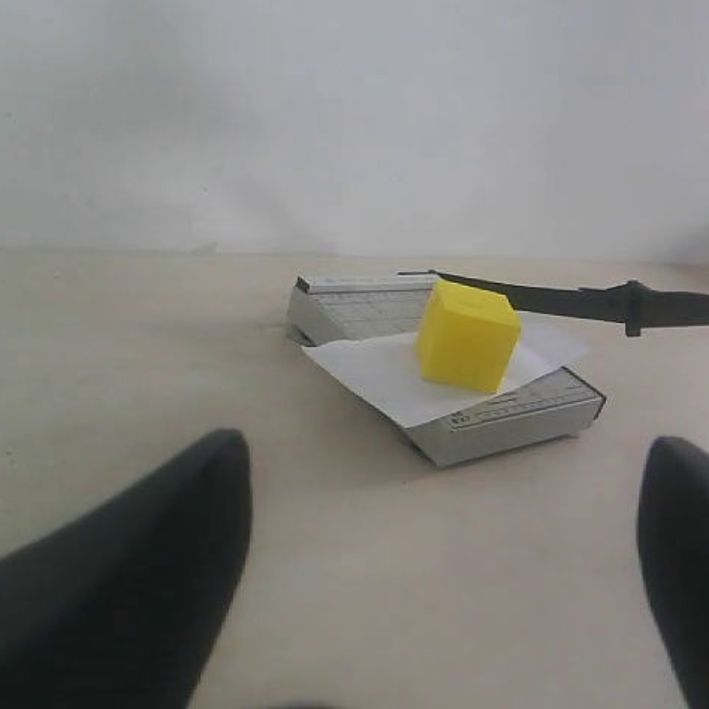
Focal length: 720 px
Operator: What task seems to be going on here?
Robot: Possibly picking up or placing a block
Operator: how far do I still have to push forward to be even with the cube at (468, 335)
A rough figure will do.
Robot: Approximately 39 cm
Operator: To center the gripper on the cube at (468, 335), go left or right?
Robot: Right
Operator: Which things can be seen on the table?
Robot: Yellow cube, white paper, paper cutter
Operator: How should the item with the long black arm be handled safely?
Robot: Keep clear of any blade edge
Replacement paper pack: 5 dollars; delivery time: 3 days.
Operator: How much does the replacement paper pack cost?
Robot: The replacement paper pack costs 5 dollars.
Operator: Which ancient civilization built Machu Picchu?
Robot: Machu Picchu was built by the Inca civilization.
